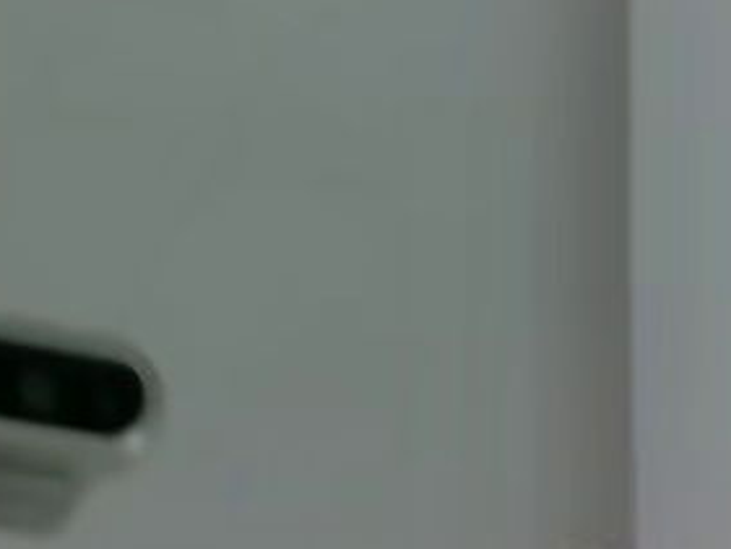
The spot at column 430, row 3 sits 86.8 cm from the camera.
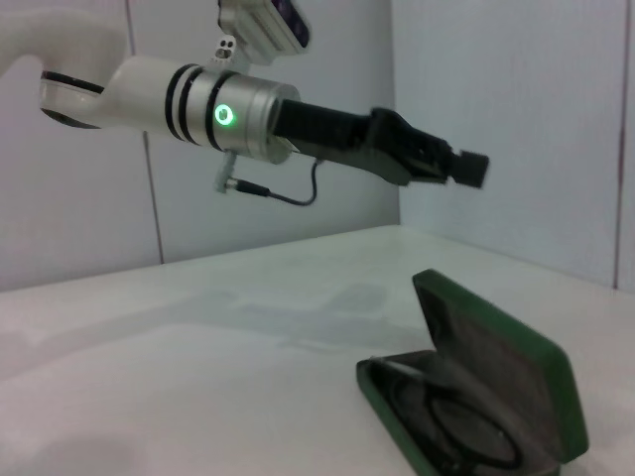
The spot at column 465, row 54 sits 79.9 cm from the camera.
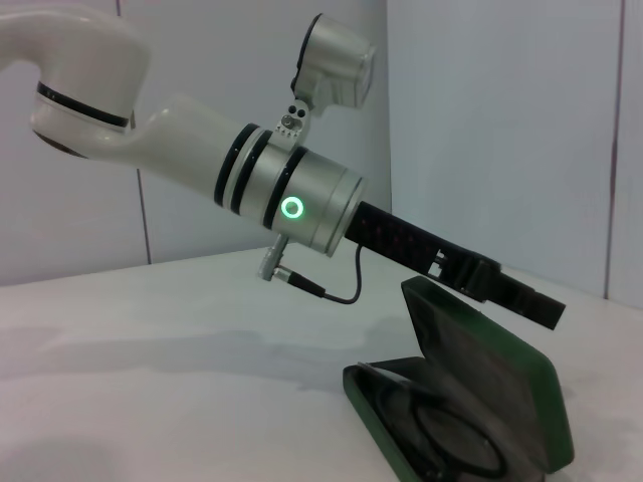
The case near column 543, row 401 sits 31.4 cm from the camera.
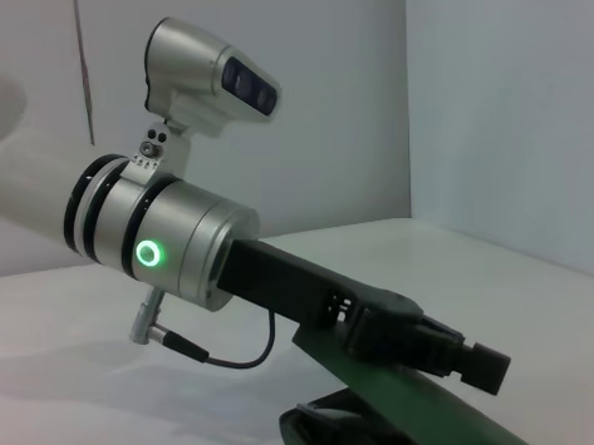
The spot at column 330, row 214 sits 98.2 cm from the camera.
